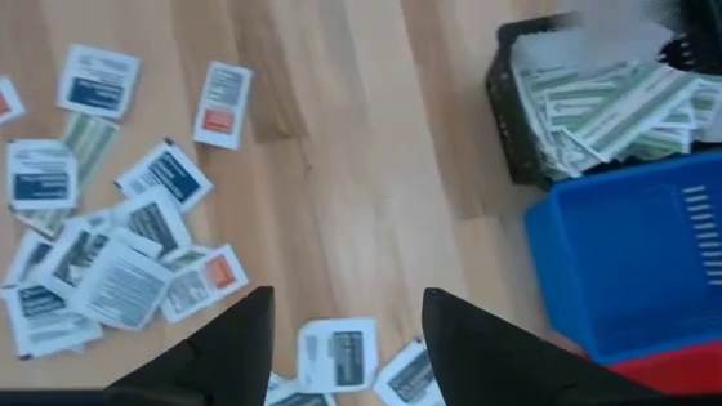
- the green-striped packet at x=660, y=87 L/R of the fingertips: right
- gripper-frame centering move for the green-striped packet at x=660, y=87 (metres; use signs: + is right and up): [0.221, 0.049]
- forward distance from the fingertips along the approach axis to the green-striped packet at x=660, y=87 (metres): 0.197
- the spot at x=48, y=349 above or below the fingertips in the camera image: below
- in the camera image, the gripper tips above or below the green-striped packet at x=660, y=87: below
